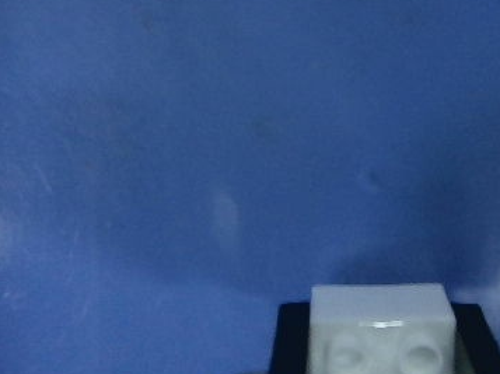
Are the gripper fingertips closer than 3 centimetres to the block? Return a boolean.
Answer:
True
